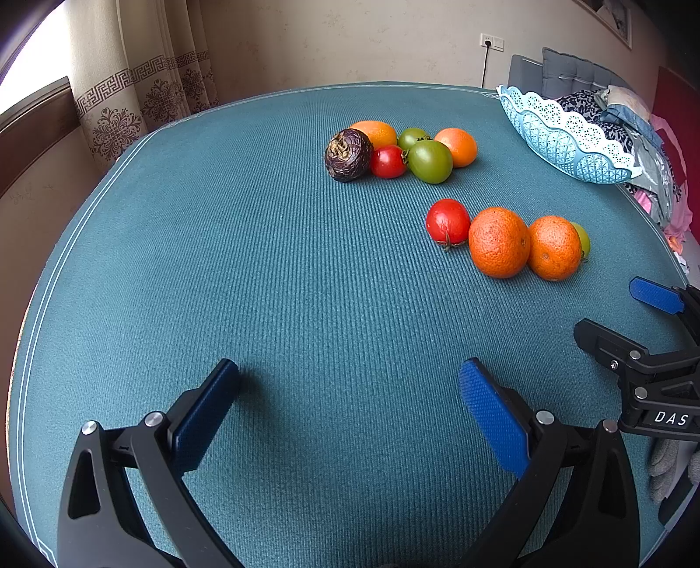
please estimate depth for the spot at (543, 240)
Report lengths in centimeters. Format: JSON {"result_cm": 11.8}
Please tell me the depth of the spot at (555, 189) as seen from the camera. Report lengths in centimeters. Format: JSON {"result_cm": 19.5}
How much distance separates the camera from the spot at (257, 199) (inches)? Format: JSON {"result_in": 7.2}
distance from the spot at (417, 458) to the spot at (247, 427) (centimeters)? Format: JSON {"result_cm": 7.0}
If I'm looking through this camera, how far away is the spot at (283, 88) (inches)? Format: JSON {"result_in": 42.6}
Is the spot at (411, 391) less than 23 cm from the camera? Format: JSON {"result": true}
